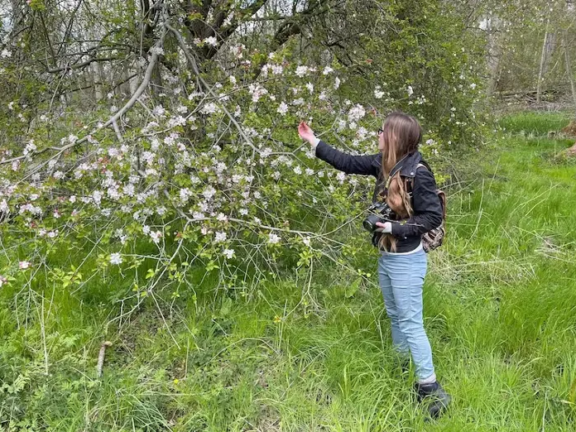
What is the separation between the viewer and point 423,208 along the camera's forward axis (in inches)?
81.0

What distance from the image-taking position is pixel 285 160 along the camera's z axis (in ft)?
9.40

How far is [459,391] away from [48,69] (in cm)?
385

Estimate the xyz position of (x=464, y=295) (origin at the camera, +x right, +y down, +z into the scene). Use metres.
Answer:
(1.32, 0.60, 3.20)

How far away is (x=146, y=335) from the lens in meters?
2.78

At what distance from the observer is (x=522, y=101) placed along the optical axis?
14351mm

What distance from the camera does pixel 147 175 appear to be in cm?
247

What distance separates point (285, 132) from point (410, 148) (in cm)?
127

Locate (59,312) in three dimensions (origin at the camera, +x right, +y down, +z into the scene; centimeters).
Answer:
(-151, 64, 283)

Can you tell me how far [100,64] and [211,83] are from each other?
1.44 m

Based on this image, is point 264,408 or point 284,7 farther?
point 284,7

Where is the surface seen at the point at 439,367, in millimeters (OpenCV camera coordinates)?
(867, 867, 2465)

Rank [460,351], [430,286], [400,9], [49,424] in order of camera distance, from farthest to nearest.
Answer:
[400,9], [430,286], [460,351], [49,424]

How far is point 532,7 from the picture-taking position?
637cm

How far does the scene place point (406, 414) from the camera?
218cm

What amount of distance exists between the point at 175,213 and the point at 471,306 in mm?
2186

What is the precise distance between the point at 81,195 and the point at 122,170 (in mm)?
429

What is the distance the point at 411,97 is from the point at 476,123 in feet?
4.26

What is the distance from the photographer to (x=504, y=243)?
396cm

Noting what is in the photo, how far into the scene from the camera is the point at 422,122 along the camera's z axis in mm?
4695

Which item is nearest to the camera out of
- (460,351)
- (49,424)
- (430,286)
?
(49,424)
